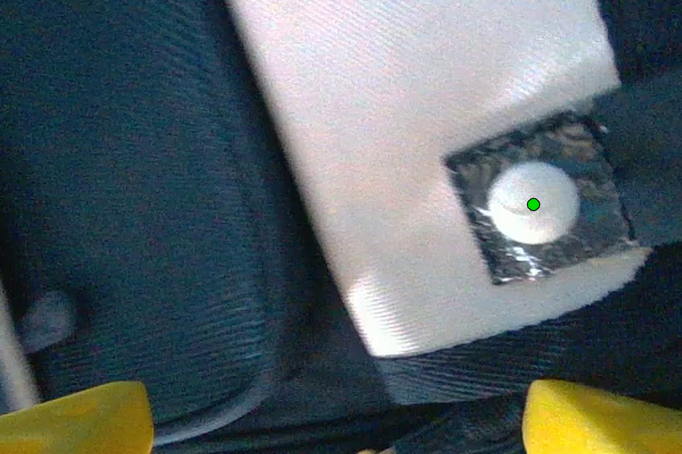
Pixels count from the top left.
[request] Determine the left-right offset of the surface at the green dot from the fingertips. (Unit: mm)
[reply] 32mm right or so.
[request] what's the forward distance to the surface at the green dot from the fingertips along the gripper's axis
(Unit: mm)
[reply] I'd say 9mm.
